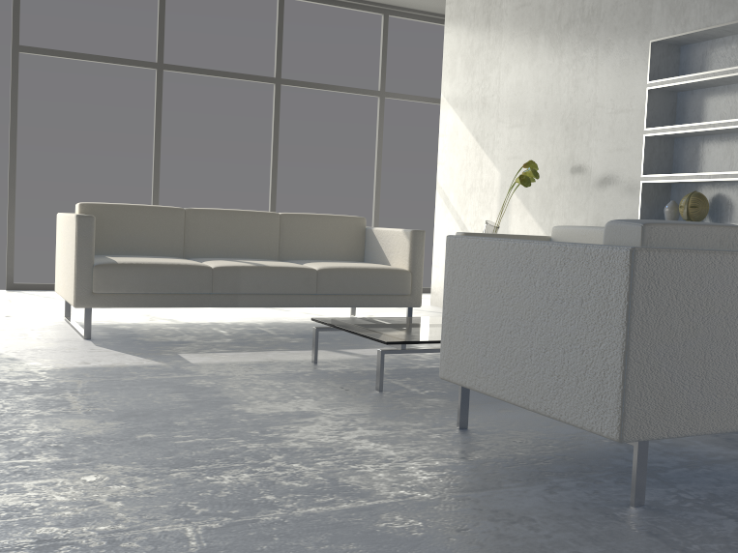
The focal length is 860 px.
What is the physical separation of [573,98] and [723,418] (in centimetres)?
345

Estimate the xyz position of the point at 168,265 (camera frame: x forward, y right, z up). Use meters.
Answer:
(4.23, -0.98, 0.05)

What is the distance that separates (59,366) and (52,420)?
0.89 m

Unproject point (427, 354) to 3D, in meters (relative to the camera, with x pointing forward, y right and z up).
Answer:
(4.13, 0.28, -0.37)

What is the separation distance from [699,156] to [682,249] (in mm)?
2869

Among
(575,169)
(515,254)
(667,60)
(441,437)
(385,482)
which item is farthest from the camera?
(575,169)

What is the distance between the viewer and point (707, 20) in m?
4.24

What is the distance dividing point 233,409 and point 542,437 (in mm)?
976

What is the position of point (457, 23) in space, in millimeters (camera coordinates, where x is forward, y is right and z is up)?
(6358, 663, 1882)

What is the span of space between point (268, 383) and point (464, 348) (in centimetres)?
101

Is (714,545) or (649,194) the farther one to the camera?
(649,194)

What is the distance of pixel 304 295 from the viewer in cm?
456

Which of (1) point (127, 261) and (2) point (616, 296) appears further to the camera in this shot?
(1) point (127, 261)

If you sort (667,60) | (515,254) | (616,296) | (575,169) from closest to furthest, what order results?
(616,296)
(515,254)
(667,60)
(575,169)

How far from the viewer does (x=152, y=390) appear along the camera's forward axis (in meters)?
3.01

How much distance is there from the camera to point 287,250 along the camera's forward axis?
513 centimetres

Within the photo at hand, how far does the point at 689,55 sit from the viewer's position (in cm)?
462

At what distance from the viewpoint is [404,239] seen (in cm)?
489

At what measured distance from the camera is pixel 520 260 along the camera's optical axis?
7.34ft

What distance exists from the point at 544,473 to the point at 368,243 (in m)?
3.24

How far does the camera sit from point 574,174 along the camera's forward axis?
5142 millimetres

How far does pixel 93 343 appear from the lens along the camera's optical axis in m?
3.99

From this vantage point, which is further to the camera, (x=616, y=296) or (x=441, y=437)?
(x=441, y=437)
